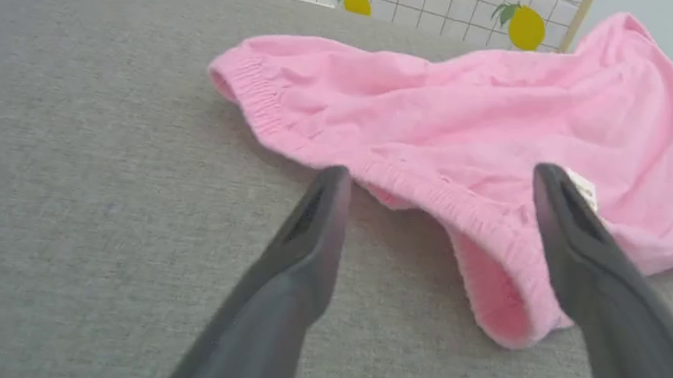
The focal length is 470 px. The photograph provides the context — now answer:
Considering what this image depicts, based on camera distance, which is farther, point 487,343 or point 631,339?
point 487,343

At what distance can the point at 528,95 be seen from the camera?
234mm

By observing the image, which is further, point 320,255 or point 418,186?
point 418,186

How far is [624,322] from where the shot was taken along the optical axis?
65mm

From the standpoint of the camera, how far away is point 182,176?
0.218 metres

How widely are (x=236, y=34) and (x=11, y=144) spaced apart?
14.5 cm

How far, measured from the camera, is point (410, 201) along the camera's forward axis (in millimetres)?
183

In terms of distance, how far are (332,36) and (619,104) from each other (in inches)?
7.94

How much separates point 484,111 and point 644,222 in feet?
0.325

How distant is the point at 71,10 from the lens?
30.4cm

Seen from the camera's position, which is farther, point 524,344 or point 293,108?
point 293,108

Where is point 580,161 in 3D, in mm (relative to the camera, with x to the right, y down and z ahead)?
(122, -14, 218)

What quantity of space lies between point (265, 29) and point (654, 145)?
26.1 centimetres

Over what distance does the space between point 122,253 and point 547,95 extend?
0.210 metres

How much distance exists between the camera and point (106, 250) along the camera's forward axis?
189 mm

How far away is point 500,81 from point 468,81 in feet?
0.070

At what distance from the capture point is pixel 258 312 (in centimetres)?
7.8

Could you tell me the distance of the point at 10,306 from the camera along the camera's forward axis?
0.171 m

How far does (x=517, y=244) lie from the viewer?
0.153 m

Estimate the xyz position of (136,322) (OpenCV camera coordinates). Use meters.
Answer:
(-0.066, 0.044, 0.172)

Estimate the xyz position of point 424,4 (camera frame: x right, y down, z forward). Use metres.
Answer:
(0.164, -0.352, 0.846)

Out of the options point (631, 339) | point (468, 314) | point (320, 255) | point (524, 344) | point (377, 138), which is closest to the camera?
point (631, 339)

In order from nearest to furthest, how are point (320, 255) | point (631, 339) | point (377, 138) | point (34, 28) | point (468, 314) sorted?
point (631, 339), point (320, 255), point (468, 314), point (377, 138), point (34, 28)
